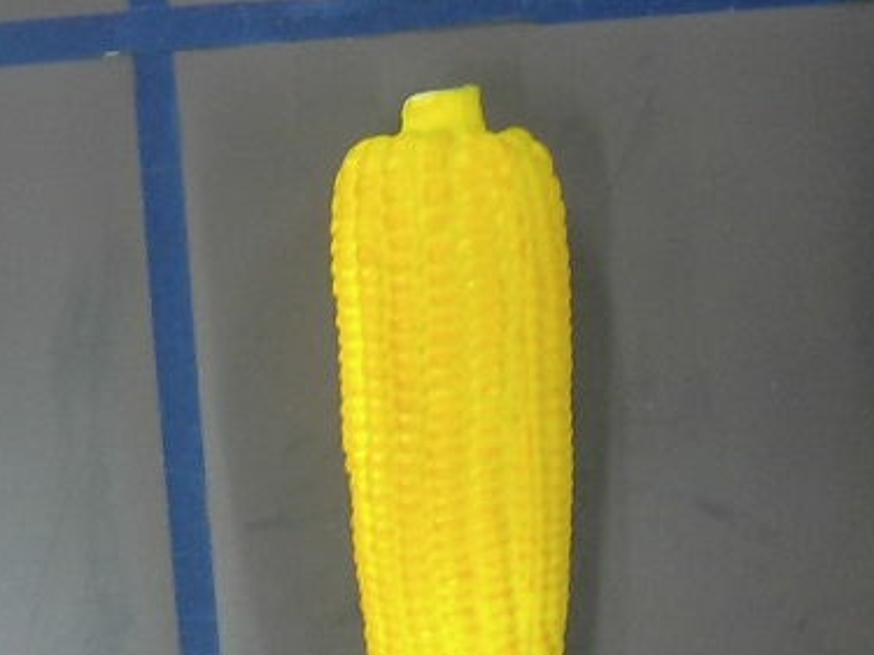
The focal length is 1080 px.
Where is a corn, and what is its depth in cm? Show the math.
Location: (448, 213)
Opposite edges: (353, 514), (569, 504)
Size in the image = sqrt((569 - 353)**2 + (514 - 504)**2) = 216 px
True size ~ 4.6 cm
Distance from the camera = focal length * true size / size in the image = 1080 * 4.6 / 216 = 23.0 cm
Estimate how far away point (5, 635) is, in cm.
26.5
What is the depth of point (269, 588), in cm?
26.5
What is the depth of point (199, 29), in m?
0.249
